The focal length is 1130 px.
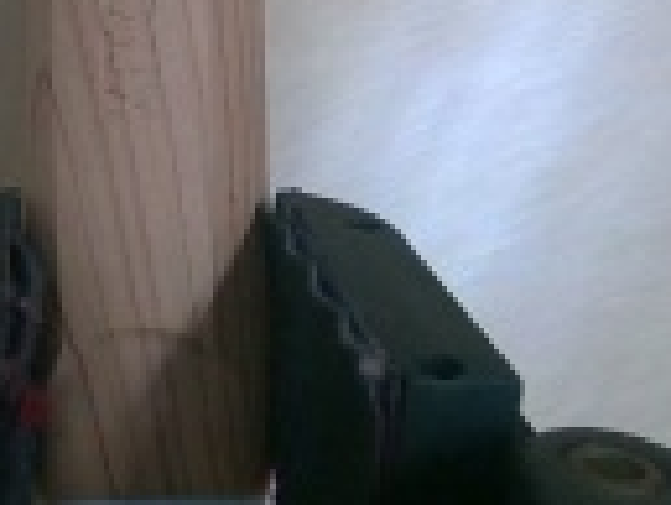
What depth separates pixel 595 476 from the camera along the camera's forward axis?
3.06 inches

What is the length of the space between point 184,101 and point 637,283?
0.063 m

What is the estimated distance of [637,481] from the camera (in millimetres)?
77

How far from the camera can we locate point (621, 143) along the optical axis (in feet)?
0.448

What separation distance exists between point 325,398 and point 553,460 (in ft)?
0.055

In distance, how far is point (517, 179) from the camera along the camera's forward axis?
5.22 inches

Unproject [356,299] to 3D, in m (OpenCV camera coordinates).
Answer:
(0.001, 0.003, 0.086)

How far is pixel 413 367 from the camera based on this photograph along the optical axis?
7.9cm

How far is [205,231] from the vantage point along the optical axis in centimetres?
9.4

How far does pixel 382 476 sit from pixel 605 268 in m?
0.063

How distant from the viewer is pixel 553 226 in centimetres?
13.3

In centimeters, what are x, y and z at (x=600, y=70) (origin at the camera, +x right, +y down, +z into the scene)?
(2.8, -2.0, 13.6)

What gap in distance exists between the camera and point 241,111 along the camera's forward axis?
97 mm

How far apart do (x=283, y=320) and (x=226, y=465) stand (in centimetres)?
1.3

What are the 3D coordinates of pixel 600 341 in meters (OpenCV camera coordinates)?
(0.027, 0.010, 0.134)

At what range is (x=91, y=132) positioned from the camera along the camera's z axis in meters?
0.094
